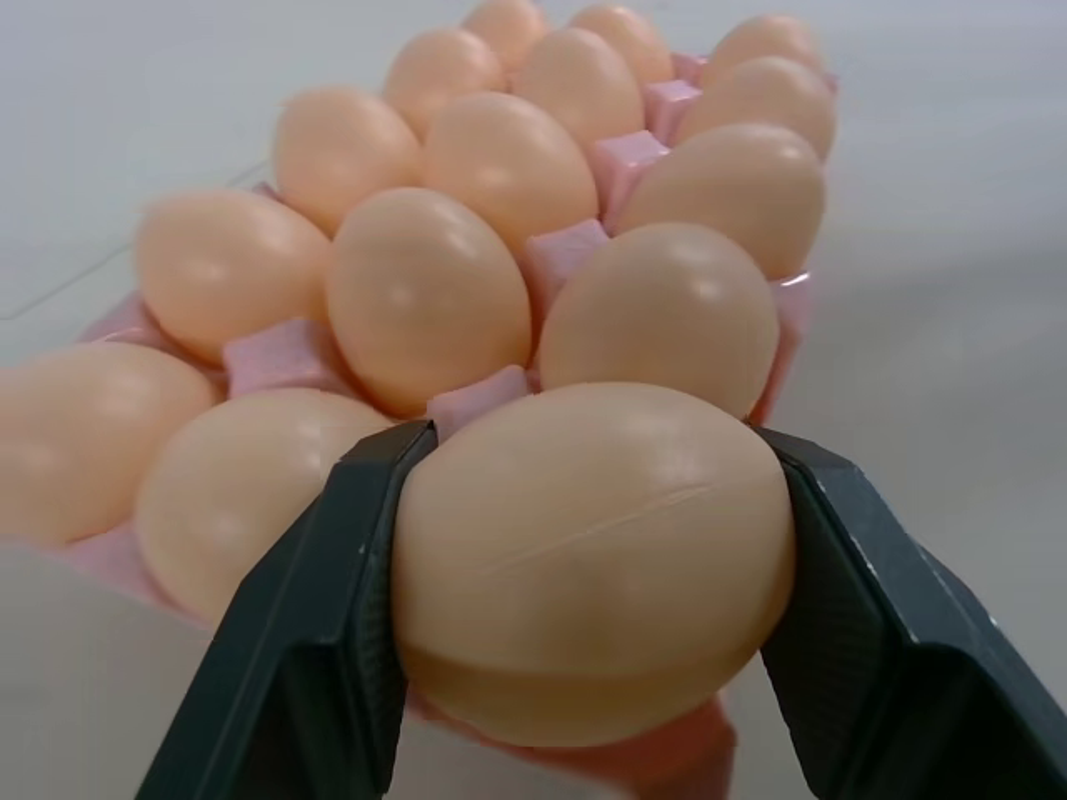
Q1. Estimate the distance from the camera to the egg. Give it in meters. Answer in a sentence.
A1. The egg lies at roughly 0.064 m from the camera.

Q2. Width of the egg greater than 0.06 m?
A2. No

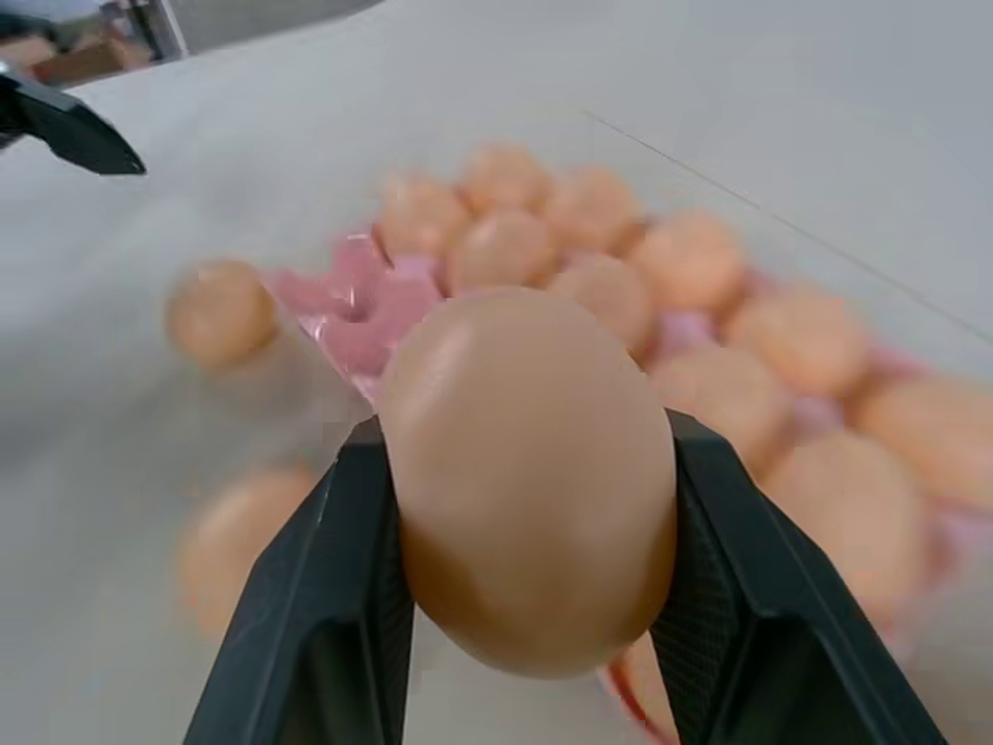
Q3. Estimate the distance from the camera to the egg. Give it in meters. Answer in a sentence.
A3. The egg lies at roughly 0.066 m from the camera.

